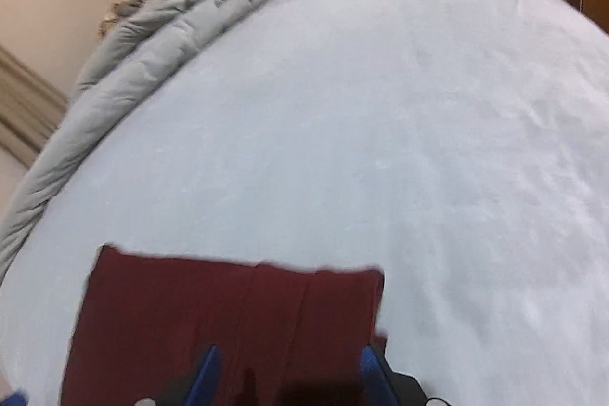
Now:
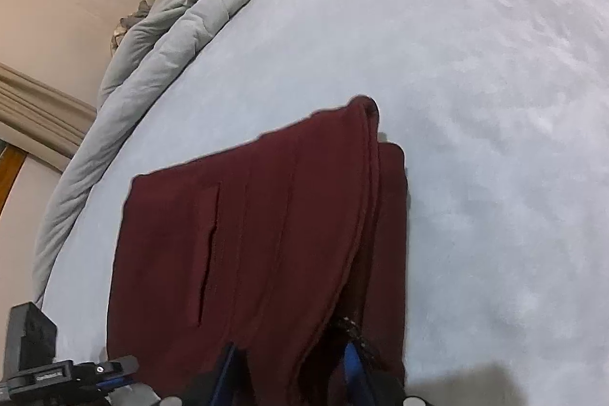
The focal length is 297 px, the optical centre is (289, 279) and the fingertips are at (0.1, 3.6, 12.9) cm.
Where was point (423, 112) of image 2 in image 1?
[418, 278]
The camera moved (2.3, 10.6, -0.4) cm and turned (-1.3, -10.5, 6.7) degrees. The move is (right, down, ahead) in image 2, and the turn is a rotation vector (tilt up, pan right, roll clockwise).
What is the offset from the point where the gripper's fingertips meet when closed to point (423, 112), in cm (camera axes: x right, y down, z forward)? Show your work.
In image 1: (418, 278)
Lens distortion: too large to triangulate
Depth ≈ 18.0 cm
Right of the camera ≈ 10.0 cm
Down from the camera ≈ -12.5 cm
Offset = (right, down, depth) - fingertips = (10.0, -12.5, 18.0) - (0.1, 3.6, 12.9) = (9.9, -16.1, 5.1) cm
Would the fingertips close on that exact spot? no
